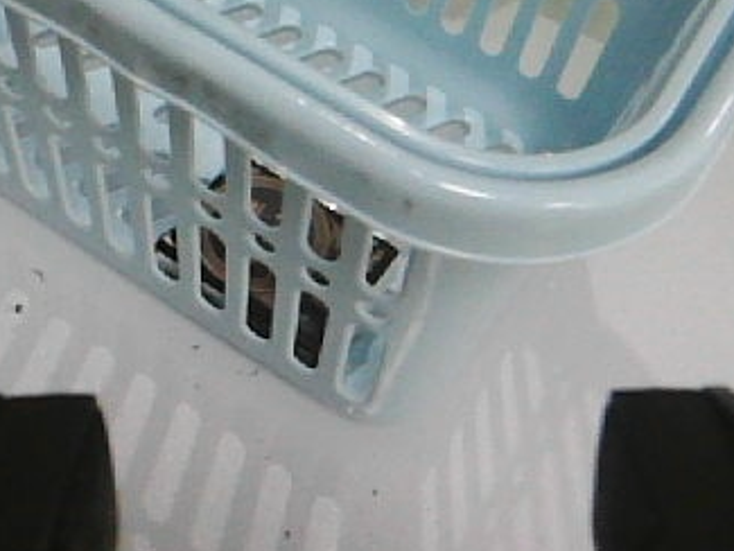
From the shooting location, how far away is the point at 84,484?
0.100 m

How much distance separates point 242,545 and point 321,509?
29mm

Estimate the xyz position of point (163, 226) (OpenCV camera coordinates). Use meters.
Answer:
(-0.072, -0.017, 0.392)

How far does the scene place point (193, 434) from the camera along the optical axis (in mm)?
388

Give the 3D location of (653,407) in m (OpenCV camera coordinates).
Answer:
(0.026, 0.012, 0.105)

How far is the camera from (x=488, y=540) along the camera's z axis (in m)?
0.387

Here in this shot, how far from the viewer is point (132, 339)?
40.2cm

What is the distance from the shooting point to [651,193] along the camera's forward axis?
23.6 centimetres

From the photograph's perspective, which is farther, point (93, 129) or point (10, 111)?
point (10, 111)

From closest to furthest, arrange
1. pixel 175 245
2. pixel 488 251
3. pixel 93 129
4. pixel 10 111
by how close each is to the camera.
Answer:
1. pixel 488 251
2. pixel 93 129
3. pixel 10 111
4. pixel 175 245

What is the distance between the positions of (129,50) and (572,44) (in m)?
0.241

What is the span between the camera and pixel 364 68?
47.9cm

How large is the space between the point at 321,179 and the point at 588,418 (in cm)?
21.4

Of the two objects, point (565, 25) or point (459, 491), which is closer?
point (459, 491)

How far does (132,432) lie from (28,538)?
0.999 ft

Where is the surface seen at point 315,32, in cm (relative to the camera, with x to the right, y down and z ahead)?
(-2.3, -10.8, 48.6)

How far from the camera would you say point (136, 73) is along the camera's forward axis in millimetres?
246

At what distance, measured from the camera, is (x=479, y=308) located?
30.9 centimetres

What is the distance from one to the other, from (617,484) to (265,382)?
30.4 centimetres

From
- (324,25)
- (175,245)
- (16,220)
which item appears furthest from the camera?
(324,25)

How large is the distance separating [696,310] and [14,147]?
0.878 feet

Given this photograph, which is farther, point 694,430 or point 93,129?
point 93,129

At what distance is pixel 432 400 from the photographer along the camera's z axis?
15.52 inches
